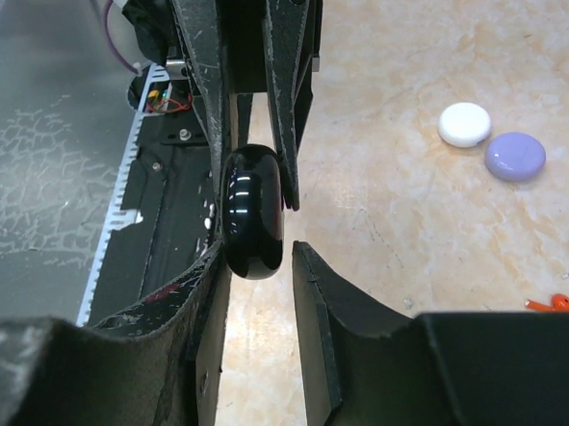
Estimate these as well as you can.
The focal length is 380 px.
Query: does the lavender disc at (x=515, y=156) fall within 0.2 m of gripper tips
True or false?
Result: False.
Query: How far must you still advance to be level with the white disc at (x=464, y=124), in m?
Result: 0.21 m.
Query: How far left/right must the TCP travel to sit in line with the white disc at (x=464, y=124), in m?
Result: Right by 0.19 m.
